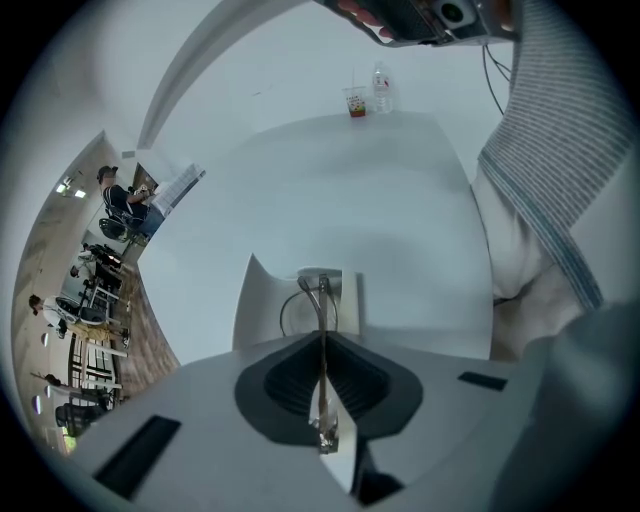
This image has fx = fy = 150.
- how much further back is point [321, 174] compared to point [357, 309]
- 0.152 m
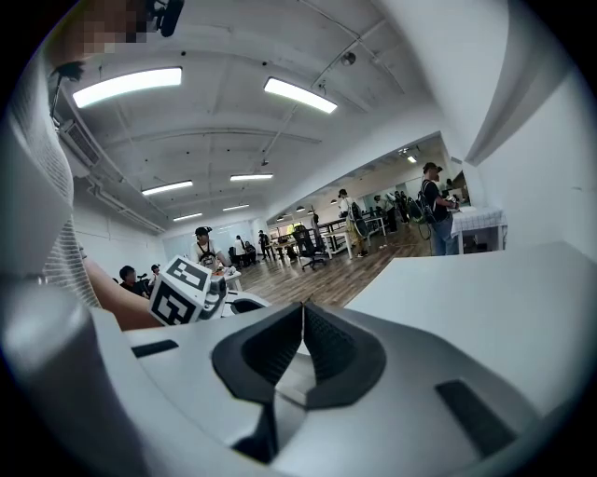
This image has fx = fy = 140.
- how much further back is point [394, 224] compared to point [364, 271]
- 2.226 m
